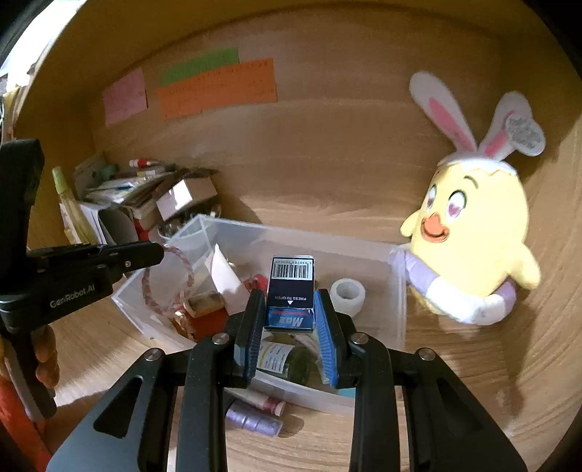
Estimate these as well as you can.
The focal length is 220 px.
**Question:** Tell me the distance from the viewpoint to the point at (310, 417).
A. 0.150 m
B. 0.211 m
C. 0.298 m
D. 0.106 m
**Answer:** A

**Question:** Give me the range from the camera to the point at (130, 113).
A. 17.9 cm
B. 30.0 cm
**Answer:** B

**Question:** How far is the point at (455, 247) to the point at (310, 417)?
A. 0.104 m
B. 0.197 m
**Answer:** B

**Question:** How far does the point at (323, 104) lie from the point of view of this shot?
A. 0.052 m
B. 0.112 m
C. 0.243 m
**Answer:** C

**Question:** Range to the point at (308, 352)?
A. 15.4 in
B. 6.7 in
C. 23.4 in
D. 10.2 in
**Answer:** B

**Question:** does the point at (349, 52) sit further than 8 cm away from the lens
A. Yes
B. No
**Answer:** A

